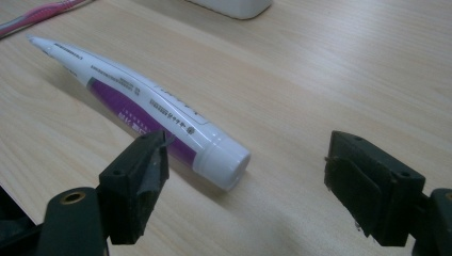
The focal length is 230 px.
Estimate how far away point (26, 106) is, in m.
0.19
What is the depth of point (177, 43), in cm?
23.2
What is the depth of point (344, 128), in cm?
17.3
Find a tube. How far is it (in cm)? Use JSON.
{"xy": [144, 112], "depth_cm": 15.0}
